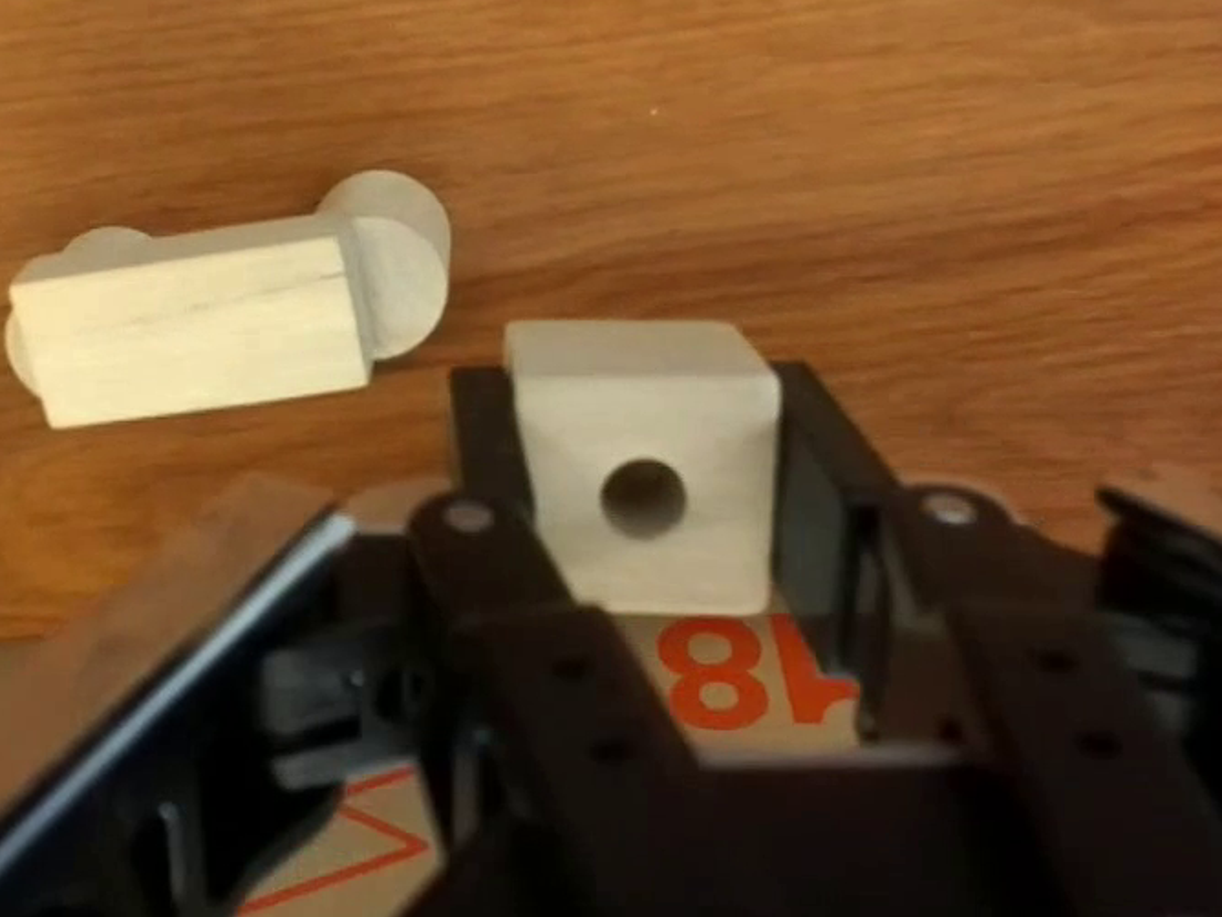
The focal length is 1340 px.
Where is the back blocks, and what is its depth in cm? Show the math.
Position in the image: (192, 332)
Edges: (216, 229), (254, 402)
Apparent size = √((254 - 216)² + (402 - 229)²) = 177 px
True size ≈ 3.1 cm
Depth = focal length × true size / apparent size = 1340 × 3.1 / 177 = 23.5 cm
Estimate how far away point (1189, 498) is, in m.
0.13
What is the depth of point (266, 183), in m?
0.27
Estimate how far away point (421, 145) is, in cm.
26.6
